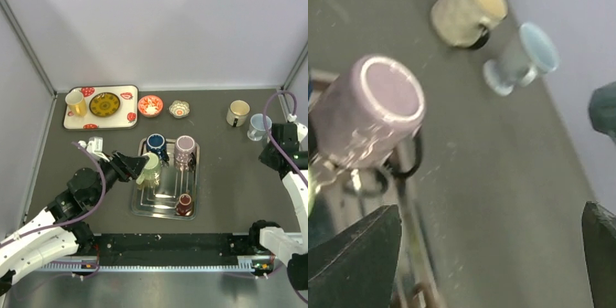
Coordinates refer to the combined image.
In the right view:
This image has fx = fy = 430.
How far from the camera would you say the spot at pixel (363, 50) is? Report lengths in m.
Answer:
0.539
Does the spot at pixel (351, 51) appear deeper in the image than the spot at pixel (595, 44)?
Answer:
nope
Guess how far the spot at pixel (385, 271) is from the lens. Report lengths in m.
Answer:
0.131
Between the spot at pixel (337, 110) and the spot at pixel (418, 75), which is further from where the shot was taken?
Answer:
spot at pixel (418, 75)
